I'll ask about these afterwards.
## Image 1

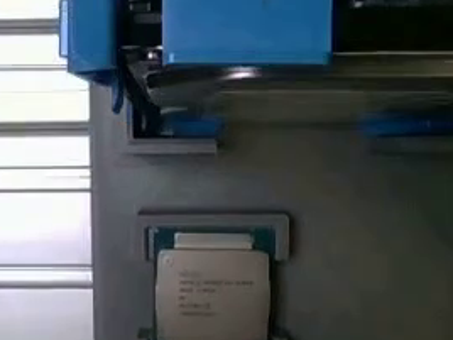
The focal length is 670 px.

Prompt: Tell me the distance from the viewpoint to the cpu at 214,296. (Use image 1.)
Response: About 241 millimeters.

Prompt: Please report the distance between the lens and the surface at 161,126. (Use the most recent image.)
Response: About 239 millimeters.

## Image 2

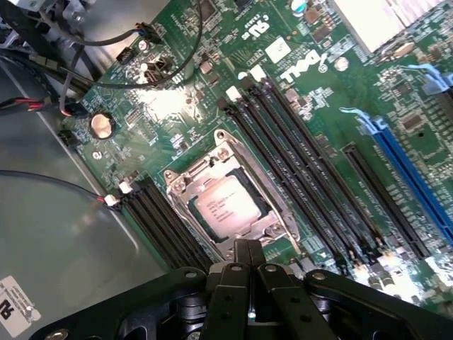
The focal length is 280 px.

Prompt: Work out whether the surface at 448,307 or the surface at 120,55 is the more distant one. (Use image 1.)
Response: The surface at 448,307.

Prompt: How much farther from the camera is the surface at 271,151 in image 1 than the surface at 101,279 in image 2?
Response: 50 millimeters.

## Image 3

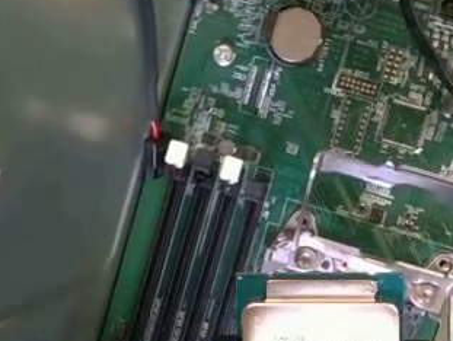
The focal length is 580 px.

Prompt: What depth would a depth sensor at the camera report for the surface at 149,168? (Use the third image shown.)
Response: About 218 millimeters.

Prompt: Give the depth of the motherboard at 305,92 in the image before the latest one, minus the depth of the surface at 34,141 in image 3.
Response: 46 millimeters.

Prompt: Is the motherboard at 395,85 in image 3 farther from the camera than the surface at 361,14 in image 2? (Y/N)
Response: Y.

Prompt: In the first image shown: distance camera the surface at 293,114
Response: About 227 millimeters.

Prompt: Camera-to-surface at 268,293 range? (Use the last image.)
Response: About 145 millimeters.

